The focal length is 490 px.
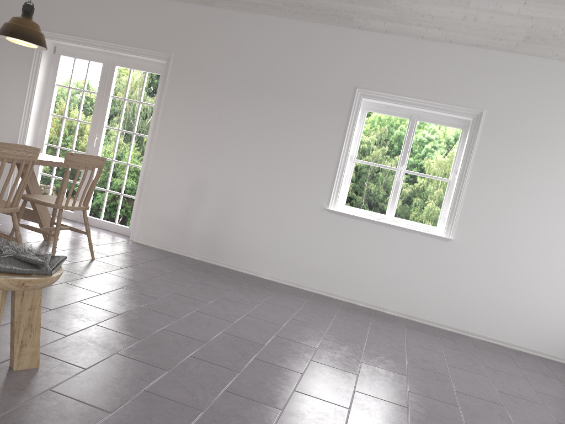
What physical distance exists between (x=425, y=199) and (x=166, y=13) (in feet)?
11.0

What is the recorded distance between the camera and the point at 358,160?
5.02 metres

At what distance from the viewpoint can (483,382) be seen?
134 inches

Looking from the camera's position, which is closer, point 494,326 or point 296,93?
point 494,326

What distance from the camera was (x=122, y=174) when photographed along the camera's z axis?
5679mm

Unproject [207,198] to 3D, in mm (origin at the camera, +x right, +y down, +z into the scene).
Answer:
(-802, -144, 5210)

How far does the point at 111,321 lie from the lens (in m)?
2.96

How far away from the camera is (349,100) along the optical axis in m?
4.84

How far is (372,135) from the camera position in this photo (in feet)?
16.4

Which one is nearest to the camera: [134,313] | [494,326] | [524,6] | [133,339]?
[133,339]

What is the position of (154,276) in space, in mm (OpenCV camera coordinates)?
(-1098, 550, 4187)

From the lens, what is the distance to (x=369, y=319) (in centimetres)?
441

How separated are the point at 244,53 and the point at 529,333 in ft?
12.7

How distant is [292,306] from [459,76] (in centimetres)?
264

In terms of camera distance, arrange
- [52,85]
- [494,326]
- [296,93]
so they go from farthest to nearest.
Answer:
1. [52,85]
2. [296,93]
3. [494,326]

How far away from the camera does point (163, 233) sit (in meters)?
5.34

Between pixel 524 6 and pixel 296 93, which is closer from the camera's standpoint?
pixel 524 6

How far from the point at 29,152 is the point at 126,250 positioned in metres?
1.78

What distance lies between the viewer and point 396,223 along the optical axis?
4926 mm

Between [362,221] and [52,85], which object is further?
[52,85]

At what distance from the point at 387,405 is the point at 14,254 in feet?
6.61

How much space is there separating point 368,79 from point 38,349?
376 cm

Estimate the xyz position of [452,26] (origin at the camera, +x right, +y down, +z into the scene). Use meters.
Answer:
(1.55, -1.68, 4.45)
